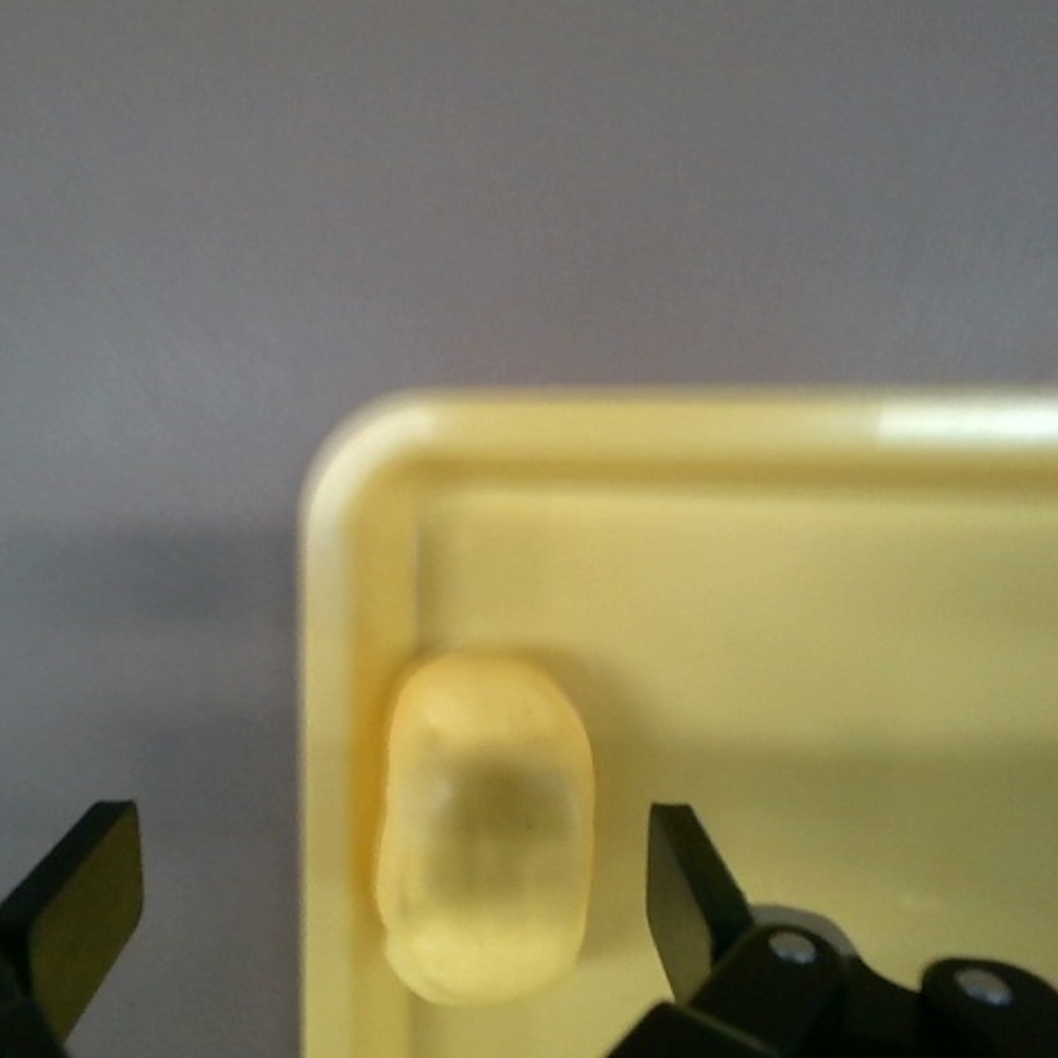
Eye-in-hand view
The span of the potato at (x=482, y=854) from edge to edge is 2.3in.
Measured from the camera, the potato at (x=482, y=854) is 9.2in away.
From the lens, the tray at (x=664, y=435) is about 8.9in away.
